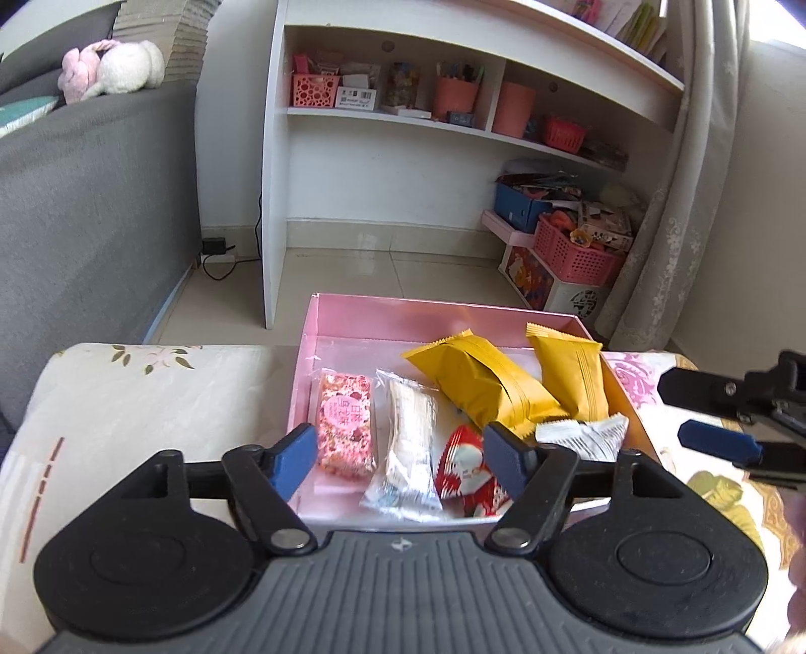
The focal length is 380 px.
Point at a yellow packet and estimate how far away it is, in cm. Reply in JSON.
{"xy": [468, 369], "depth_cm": 26.1}
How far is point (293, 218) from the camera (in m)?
1.053
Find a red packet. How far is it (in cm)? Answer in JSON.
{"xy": [463, 473], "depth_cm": 20.8}
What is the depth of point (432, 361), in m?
0.287
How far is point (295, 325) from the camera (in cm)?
83.6
